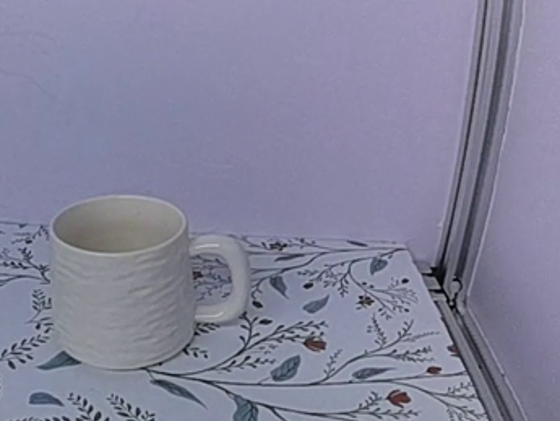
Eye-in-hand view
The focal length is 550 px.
<question>So how far away from us is the surface at <357, 309> in this picture? Answer in a sentence.</question>
<answer>That's 42.5 centimeters.</answer>
<question>how far away is the surface at <461, 408> from the camera in this shot
Tell me briefly.</question>
<answer>About 32.4 centimeters from the camera.</answer>
<question>Now find how far the surface at <357, 309> is from the surface at <90, 384>. Answer in a sentence.</question>
<answer>They're about 21.0 centimeters apart.</answer>
